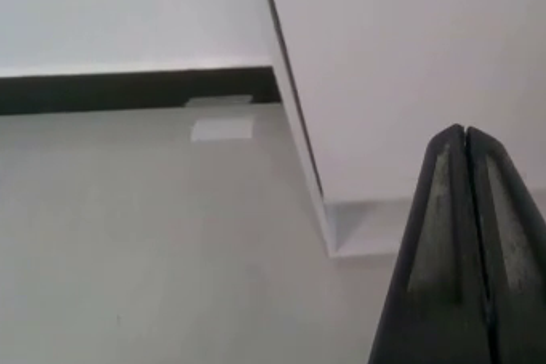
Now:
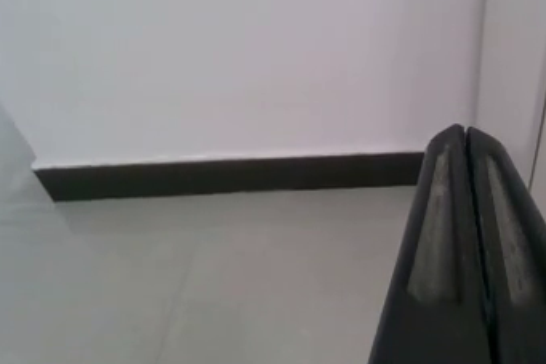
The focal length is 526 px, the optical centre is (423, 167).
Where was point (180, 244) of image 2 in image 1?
[19, 220]
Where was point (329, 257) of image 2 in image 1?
[169, 235]
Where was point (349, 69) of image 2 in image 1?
[187, 38]
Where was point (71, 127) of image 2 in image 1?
out of view
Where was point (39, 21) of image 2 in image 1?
out of view
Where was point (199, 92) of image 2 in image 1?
[30, 62]
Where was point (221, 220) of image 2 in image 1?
[67, 195]
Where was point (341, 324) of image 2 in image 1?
[165, 307]
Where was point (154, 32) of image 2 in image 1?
out of view
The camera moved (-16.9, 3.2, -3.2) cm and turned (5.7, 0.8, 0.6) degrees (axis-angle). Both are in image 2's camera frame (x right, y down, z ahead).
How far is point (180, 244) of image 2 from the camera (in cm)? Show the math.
In image 1: (19, 220)
Lens distortion: small
With the camera's turn undone = (19, 220) rotated by (-5.7, -0.8, -0.6) degrees = (2, 279)
Shift in x = 2 - 180 = -178 px
Pixels from centre = 2 - 423 = -421 px
Depth = (focal length * move right - pixels from centre * move ahead) / shift = (526 * (-16.9) - (-421) * (-3.2)) / (-178) = (-8889.4 - 1347.2) / (-178) = -10236.6 / (-178) = 57.5 cm
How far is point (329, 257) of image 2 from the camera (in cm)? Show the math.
In image 1: (169, 235)
Lens distortion: small
With the camera's turn undone = (169, 235) rotated by (-5.7, -0.8, -0.6) degrees = (156, 293)
Shift in x = 156 - 329 = -173 px
Pixels from centre = 156 - 423 = -267 px
Depth = (focal length * move right - pixels from centre * move ahead) / shift = (526 * (-16.9) - (-267) * (-3.2)) / (-173) = (-8889.4 - 854.4) / (-173) = -9743.8 / (-173) = 56.3 cm
